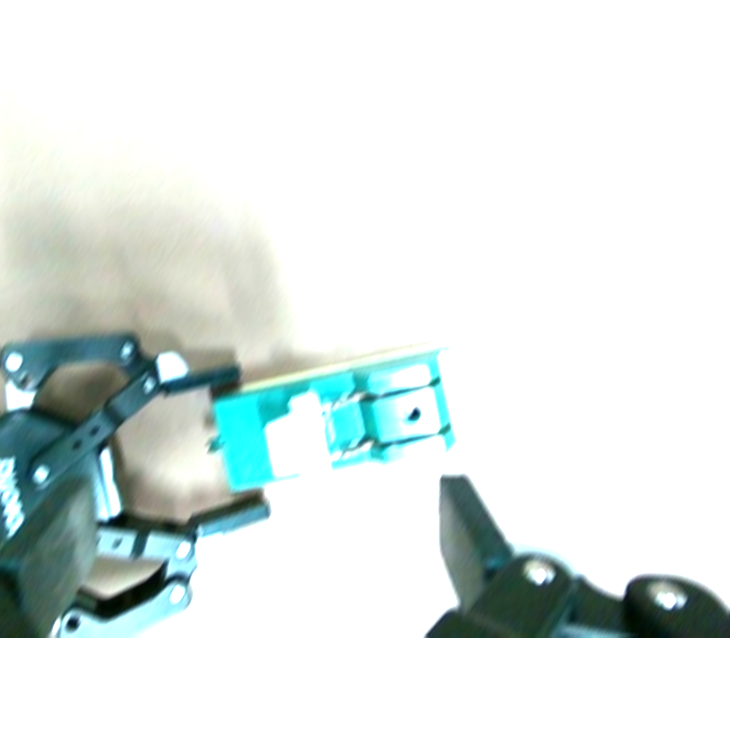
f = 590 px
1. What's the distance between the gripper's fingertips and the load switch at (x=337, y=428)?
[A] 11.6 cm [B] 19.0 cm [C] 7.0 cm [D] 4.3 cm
[A] 11.6 cm
